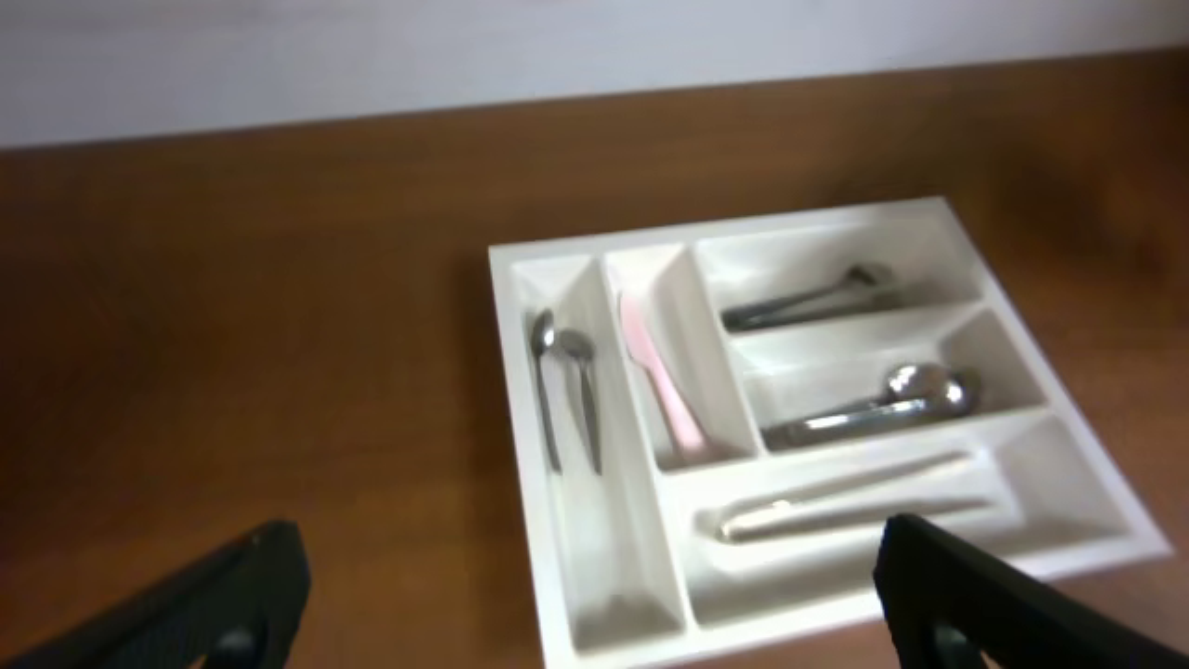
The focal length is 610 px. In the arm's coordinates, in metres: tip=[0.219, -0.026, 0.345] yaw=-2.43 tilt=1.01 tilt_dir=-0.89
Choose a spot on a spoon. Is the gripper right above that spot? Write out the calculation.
Spoon: at (543, 337)
Where the gripper would land: (562, 665)
Offset right in the picture ≈ -0.025 m
Offset up in the picture ≈ 0.242 m
Picture right, in the arm's axes = (cos(yaw), sin(yaw)) = (cos(-2.43), sin(-2.43)) = (-0.757, -0.653)
Picture up, in the arm's axes = (-sin(yaw), cos(yaw)) = (0.653, -0.757)
Move = offset right · picture right + offset up · picture up = -0.025 · (-0.757, -0.653) + 0.242 · (0.653, -0.757) = (0.177, -0.167) m
New position = tip + move = (0.219, -0.026) + (0.177, -0.167) = (0.396, -0.193) m
Distance to move = √(0.177² + (-0.167)²) = 0.243 m
Lined up (within 0.02 m)? 0.243 ≥ 0.02, so no
